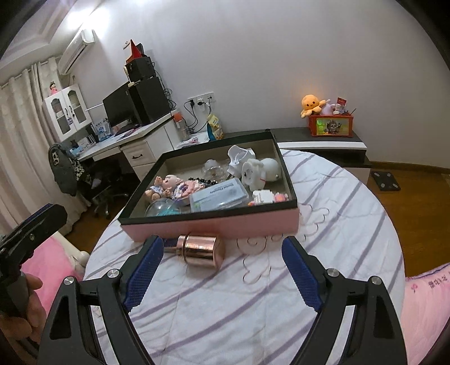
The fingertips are 9.3 centimetres off the table.
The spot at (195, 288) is 0.0 centimetres above the table.
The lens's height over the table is 19.9 centimetres.
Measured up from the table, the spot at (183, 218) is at 5.0 centimetres.
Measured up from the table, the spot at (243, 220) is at 3.8 centimetres.
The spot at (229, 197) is 3.2 centimetres above the table.
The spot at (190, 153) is 3.7 centimetres above the table.
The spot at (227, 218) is 4.4 centimetres above the table.
